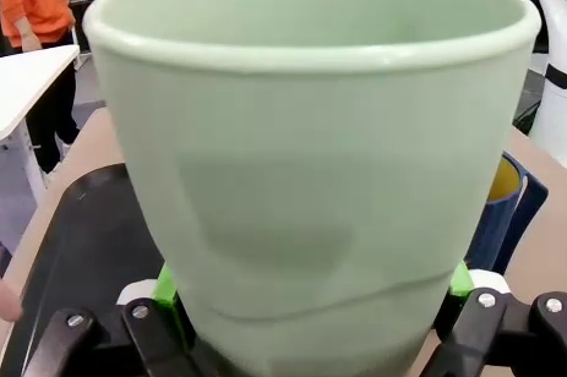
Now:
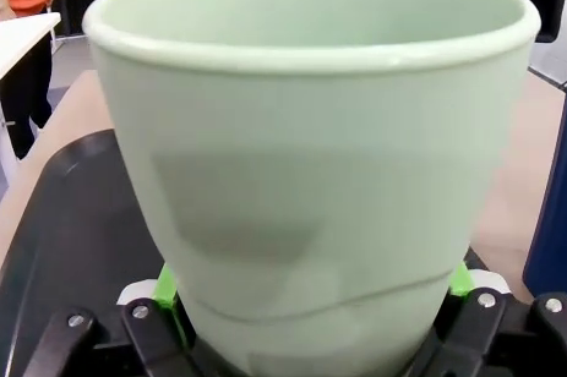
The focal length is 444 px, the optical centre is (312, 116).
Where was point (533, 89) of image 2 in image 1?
hidden
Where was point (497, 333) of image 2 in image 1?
on the gripper
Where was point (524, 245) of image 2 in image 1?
hidden
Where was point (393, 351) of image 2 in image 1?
on the gripper
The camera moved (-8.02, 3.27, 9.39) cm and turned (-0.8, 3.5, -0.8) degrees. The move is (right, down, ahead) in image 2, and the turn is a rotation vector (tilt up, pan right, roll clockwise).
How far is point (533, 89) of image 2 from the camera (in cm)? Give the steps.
In image 1: hidden, so can't triangulate
Depth ≈ 50.2 cm
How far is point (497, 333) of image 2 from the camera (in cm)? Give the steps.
In image 1: it moves with the camera, so can't triangulate
Depth ≈ 8.8 cm
